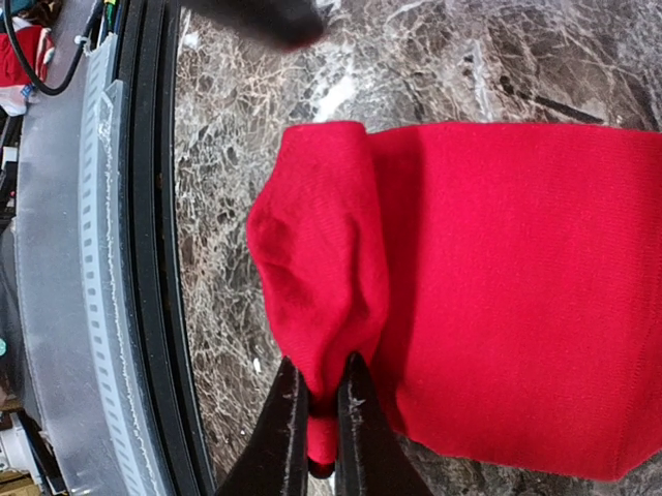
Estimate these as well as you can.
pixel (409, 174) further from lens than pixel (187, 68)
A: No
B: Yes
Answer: A: No
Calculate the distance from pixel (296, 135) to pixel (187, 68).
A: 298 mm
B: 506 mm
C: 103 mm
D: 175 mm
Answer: C: 103 mm
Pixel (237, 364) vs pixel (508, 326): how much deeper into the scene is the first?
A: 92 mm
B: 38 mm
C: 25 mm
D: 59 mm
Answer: D: 59 mm
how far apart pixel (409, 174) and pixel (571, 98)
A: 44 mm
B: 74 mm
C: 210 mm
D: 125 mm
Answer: A: 44 mm
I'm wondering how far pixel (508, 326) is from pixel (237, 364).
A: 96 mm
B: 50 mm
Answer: A: 96 mm
